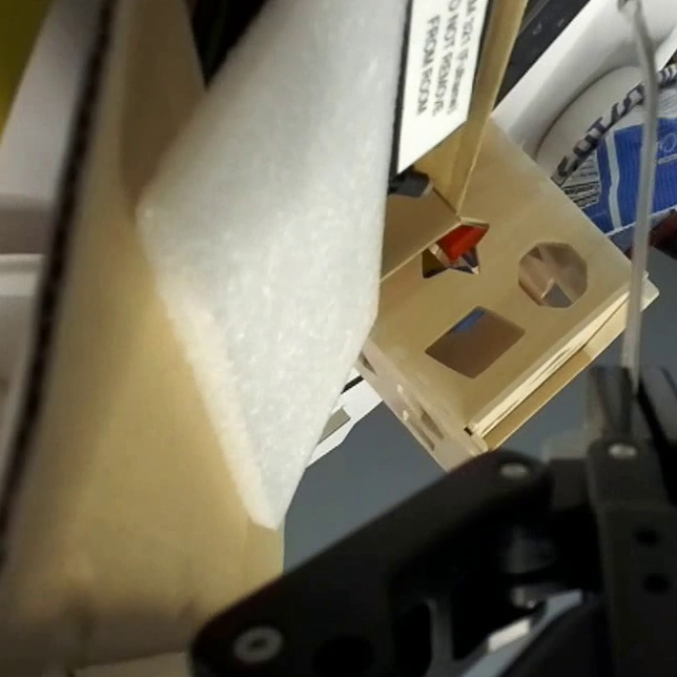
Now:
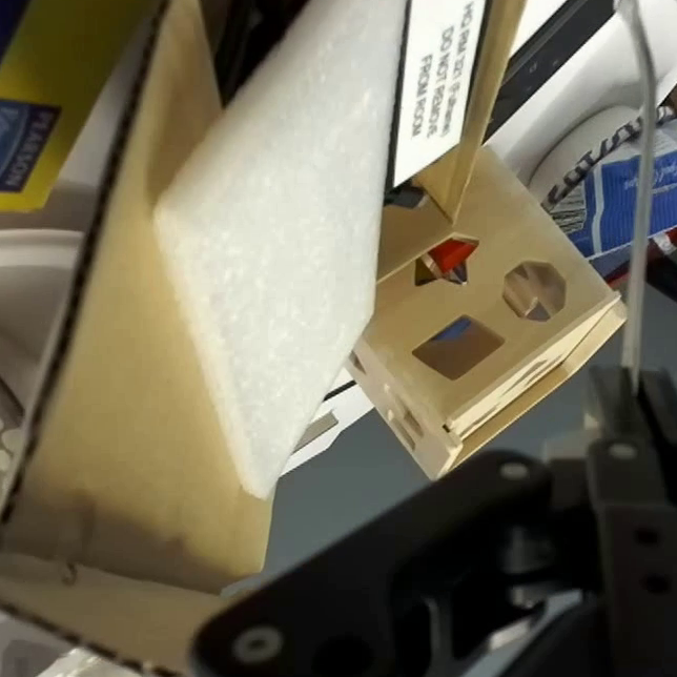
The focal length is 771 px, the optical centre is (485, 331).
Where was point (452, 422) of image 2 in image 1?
[475, 424]
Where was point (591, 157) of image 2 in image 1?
[602, 123]
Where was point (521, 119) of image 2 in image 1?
[525, 88]
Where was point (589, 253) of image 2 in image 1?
[608, 229]
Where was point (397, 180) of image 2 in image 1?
[401, 165]
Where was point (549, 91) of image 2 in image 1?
[554, 55]
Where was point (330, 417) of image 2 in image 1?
[341, 414]
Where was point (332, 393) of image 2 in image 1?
[342, 392]
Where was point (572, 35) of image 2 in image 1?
out of view
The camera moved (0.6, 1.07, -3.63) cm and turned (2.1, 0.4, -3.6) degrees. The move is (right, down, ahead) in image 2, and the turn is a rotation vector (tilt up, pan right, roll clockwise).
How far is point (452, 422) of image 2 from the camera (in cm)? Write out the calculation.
Match in image 1: (475, 424)
Lens distortion: small
Corrected for the turn = (475, 424) rotated by (-2.1, -0.4, 3.6) degrees = (463, 452)
Parallax in y = 452 − 422 = 30 px
Pixels from centre = 452 − 331 = 121 px
Depth = (focal length × move down − pixels from centre × move ahead) ÷ parallax = (771 × 1.07 − 121 × (-3.63)) ÷ 30 = (824.97 − (-439.23)) ÷ 30 = 1264.2 ÷ 30 = 42.1 cm
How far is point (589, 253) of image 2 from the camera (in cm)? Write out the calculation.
Match in image 1: (608, 229)
Lens distortion: small
Corrected for the turn = (608, 229) rotated by (-2.1, -0.4, 3.6) degrees = (607, 265)
Parallax in x = 607 − 589 = 18 px
Pixels from centre = 607 − 485 = 122 px
Depth = (focal length × move right − pixels from centre × move ahead) ÷ parallax = (771 × 0.6 − 122 × (-3.63)) ÷ 18 = (462.6 − (-442.86)) ÷ 18 = 905.46 ÷ 18 = 50.3 cm
